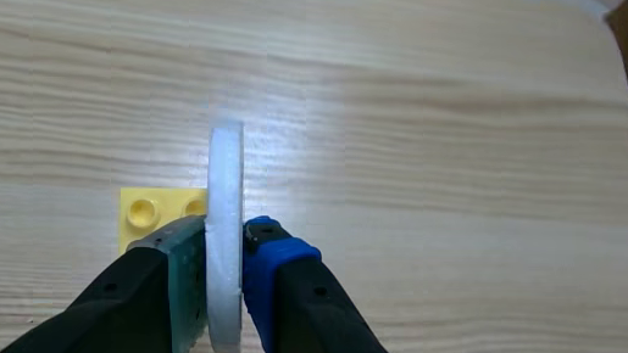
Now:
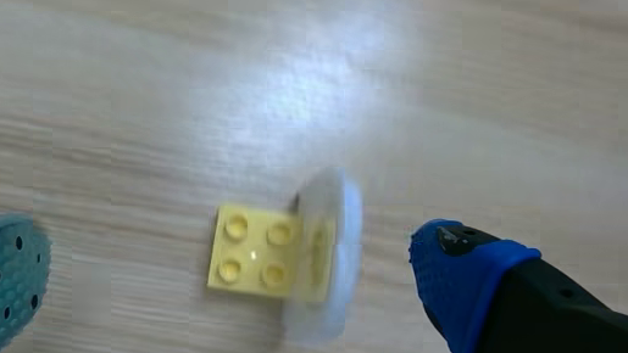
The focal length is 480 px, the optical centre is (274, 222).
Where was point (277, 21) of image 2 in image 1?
[165, 151]
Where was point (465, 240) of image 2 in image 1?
on the gripper
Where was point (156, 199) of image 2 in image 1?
hidden
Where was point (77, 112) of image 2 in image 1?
out of view
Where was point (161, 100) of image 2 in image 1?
[60, 246]
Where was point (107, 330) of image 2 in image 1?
out of view
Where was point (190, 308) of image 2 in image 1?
out of view
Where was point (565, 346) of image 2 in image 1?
on the gripper
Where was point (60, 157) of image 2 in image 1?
out of view
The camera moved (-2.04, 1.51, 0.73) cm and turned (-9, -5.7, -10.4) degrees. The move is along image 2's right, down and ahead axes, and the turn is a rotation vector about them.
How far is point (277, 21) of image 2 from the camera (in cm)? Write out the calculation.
In image 1: (165, 151)
Lens distortion: small
With the camera's turn undone = (165, 151) rotated by (9, 5.7, 10.4) degrees = (233, 59)
Shift in x = 233 - 277 = -44 px
Pixels from centre = 233 - 274 = -41 px
Depth = (focal length · move right - pixels from centre · move ahead) / shift = (480 · (-2.04) - (-41) · 0.73) / (-44) = (-979.2 - (-29.93)) / (-44) = -949.27 / (-44) = 21.6 cm
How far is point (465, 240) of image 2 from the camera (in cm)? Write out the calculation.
In image 1: it moves with the camera, so can't triangulate
Depth ≈ 9.7 cm
